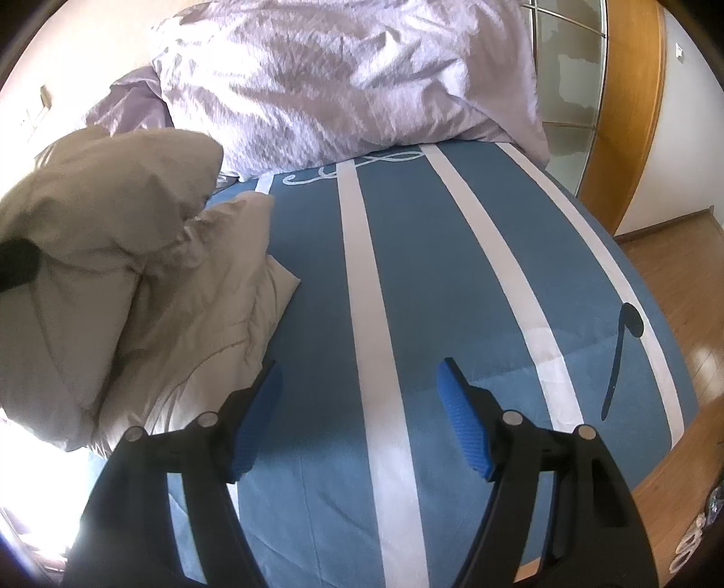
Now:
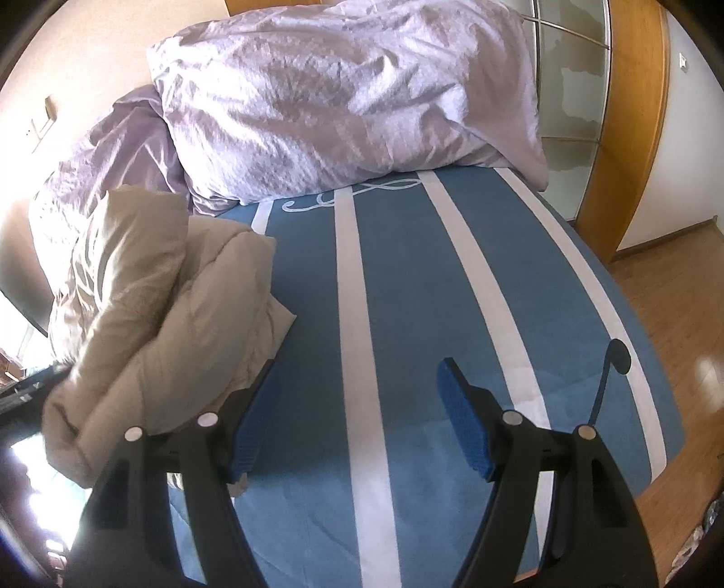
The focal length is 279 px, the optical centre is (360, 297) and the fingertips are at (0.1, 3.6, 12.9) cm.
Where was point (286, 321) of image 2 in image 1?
[290, 285]
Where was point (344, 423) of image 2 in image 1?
[357, 386]
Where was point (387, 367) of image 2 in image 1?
[400, 327]
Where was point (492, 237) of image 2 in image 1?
[499, 204]
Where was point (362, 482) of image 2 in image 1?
[379, 453]
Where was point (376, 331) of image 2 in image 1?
[386, 292]
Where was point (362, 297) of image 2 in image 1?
[371, 260]
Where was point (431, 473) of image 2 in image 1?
[453, 441]
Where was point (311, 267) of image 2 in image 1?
[315, 234]
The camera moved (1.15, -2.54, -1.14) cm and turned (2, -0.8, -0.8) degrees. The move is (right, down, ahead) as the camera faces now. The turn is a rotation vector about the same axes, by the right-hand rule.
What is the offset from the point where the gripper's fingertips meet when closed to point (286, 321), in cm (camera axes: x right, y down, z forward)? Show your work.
Same point in image 1: (290, 285)
Lens distortion: small
Without the rotation = (290, 285) rotated by (-2, 0.8, 0.8) degrees = (294, 294)
Parallax in y = 294 − 321 = -27 px
Pixels from centre = 294 − 297 = -3 px
Depth = (focal length × move down − pixels from centre × move ahead) / parallax = (279 × (-2.54) − (-3) × (-1.14)) / (-27) = (-708.66 − 3.42) / (-27) = -712.08 / (-27) = 26.4 cm
Right of the camera ≈ -7.2 cm
Down from the camera ≈ 2.3 cm
Offset = (right, down, depth) − fingertips = (-7.2, 2.3, 26.4) − (0.1, 3.6, 12.9) = (-7.3, -1.3, 13.5) cm
Is that point where the fingertips would close? no
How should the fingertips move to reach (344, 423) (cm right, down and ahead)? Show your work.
Same point in image 1: (357, 386)
Lens distortion: too large to triangulate
Estimated depth ≈ 19.4 cm
Right of the camera ≈ -1.2 cm
Down from the camera ≈ 9.4 cm
Offset = (right, down, depth) − fingertips = (-1.2, 9.4, 19.4) − (0.1, 3.6, 12.9) = (-1.3, 5.8, 6.5) cm
Is that point where the fingertips would close? no
